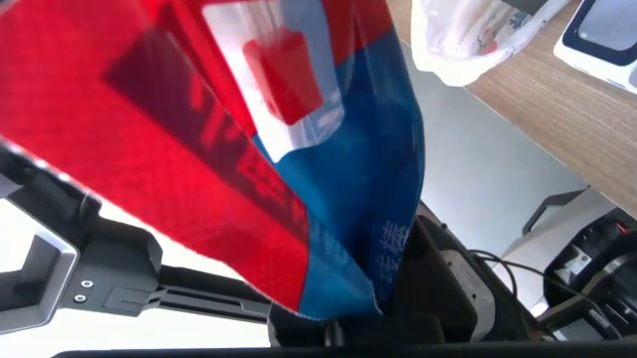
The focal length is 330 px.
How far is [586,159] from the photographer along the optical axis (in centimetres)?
37.8

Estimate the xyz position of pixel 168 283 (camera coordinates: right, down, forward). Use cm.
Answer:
(-13.4, 9.8, 29.4)

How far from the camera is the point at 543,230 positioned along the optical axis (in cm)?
109.6

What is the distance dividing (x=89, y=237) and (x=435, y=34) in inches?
21.04

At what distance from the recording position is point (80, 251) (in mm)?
242

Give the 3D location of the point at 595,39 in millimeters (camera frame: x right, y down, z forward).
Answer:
(283, -138, 333)

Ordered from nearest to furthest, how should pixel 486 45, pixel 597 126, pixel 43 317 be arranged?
pixel 43 317
pixel 597 126
pixel 486 45

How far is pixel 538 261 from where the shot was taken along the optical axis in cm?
107.8

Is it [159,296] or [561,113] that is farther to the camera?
[561,113]

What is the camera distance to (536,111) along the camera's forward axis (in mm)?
439

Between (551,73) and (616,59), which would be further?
(551,73)

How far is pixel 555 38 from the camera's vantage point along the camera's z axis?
424 mm

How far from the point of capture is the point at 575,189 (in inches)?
42.55

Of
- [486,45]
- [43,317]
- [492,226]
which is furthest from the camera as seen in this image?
[492,226]

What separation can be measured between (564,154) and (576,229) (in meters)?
0.797

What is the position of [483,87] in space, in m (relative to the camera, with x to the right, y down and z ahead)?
(0.267, -0.142, 0.525)

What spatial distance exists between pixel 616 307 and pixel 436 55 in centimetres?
81.4

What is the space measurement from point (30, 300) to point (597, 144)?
0.561m

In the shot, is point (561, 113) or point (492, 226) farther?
point (492, 226)

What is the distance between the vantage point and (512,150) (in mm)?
1189

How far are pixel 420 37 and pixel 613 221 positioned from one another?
0.811 meters

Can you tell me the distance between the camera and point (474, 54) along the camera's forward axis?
52.3cm

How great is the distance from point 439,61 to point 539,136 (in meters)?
0.178
